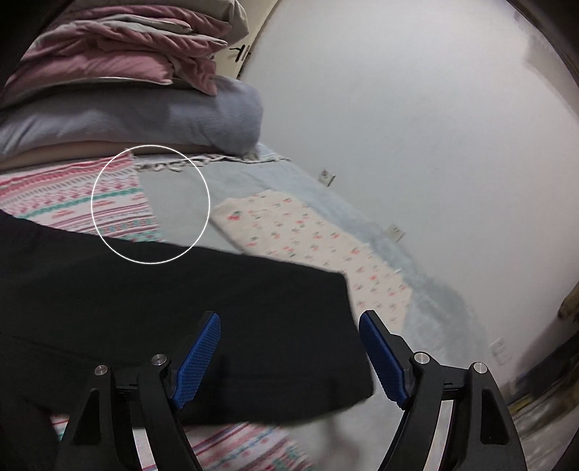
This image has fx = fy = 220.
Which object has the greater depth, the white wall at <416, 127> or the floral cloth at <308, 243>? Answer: The white wall.
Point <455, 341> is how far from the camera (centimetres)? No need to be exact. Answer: ~32 cm.
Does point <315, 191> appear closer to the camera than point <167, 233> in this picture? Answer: No.
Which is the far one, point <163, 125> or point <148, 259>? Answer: Point <163, 125>.
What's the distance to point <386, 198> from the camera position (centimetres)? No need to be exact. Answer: ~100 cm.
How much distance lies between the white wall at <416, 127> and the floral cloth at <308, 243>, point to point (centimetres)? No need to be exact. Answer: ~92 cm.
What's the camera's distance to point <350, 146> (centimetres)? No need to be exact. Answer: ~105 cm.
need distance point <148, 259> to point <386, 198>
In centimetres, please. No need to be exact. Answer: ~105 cm.
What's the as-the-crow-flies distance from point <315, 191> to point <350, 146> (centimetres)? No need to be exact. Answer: ~72 cm.
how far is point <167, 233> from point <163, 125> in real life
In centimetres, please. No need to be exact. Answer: ~28 cm.
